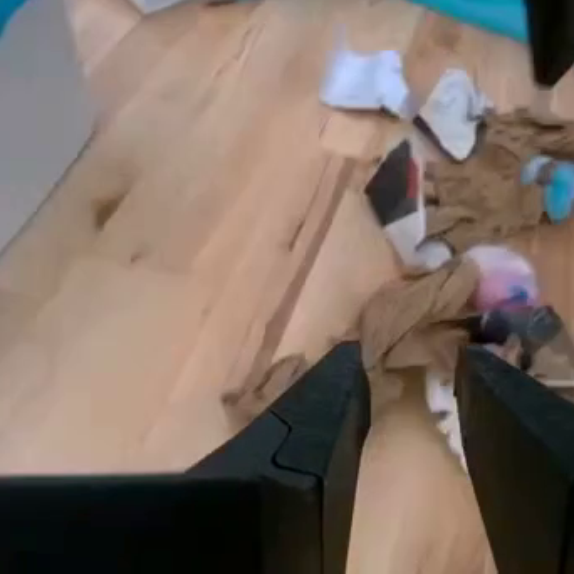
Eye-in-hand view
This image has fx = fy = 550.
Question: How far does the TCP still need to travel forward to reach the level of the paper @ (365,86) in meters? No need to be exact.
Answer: 0.37 metres

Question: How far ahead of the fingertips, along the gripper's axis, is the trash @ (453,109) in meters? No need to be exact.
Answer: 0.36 metres

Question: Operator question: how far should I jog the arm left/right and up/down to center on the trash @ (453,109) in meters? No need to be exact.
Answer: 0.06 metres right and 0.03 metres up

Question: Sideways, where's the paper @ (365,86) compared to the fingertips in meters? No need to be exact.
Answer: 0.01 metres left

